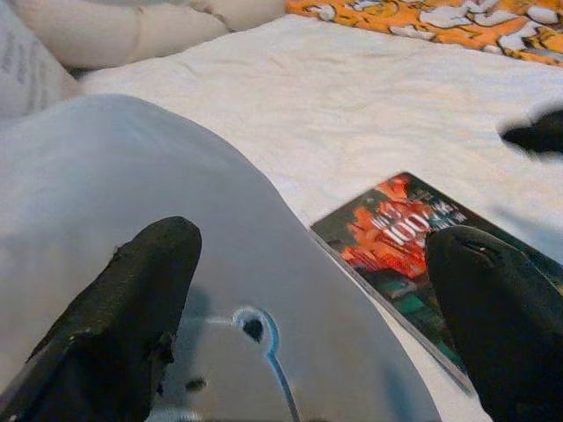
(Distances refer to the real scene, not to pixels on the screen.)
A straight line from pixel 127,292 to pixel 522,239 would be 403 millimetres long.
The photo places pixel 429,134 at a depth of 535 millimetres.
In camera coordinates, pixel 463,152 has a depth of 493 millimetres.
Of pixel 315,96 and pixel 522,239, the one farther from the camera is pixel 315,96.
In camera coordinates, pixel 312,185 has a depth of 470 millimetres.
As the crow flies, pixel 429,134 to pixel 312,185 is 207 millimetres.
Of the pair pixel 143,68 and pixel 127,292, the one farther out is pixel 143,68.
